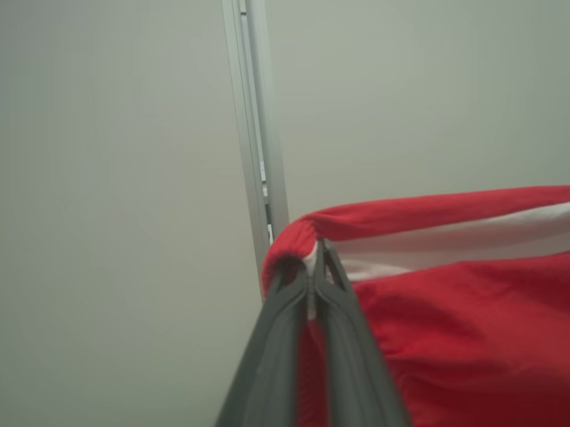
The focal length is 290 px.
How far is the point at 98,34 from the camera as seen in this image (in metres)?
0.490

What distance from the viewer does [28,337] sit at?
478mm

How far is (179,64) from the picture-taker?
20.62 inches

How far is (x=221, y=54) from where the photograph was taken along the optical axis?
540 mm

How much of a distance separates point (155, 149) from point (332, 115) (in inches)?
13.41

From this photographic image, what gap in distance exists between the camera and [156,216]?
52.8 cm

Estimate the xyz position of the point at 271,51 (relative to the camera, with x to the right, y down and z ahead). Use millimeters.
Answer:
(-24, -305, 563)

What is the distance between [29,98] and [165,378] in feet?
1.669

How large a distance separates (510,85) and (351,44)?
1.467 feet

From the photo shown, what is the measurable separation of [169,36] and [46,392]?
2.051 feet

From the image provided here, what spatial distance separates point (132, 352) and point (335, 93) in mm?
618

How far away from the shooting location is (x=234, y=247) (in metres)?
0.566

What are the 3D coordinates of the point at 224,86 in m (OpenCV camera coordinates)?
(-0.108, -0.228, 0.546)

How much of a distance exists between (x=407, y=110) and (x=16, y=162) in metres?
0.717

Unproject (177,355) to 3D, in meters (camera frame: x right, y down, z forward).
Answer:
(-0.195, 0.261, 0.538)

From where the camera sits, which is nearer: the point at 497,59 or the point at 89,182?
the point at 89,182

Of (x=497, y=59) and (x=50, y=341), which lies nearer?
(x=50, y=341)

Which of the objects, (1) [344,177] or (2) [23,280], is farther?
(1) [344,177]

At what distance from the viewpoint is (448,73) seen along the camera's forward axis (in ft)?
2.132

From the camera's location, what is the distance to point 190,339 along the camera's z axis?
54.5cm

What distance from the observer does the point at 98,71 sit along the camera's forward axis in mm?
493
